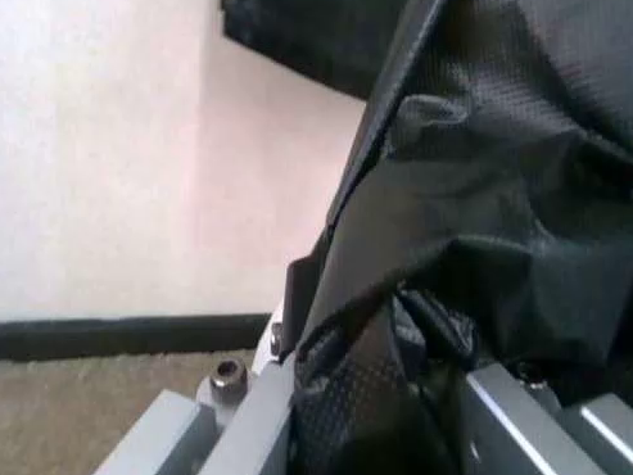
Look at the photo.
- pixel (298,209) z distance from camera: 48 centimeters
- depth reading for pixel (283,194): 46 centimeters
- depth reading for pixel (108,82): 34 centimeters
- depth of pixel (487,405): 8 centimeters
- pixel (244,283) observed depth: 52 centimeters
- camera range to pixel (145,280): 46 centimeters
- range to pixel (344,451): 8 centimeters
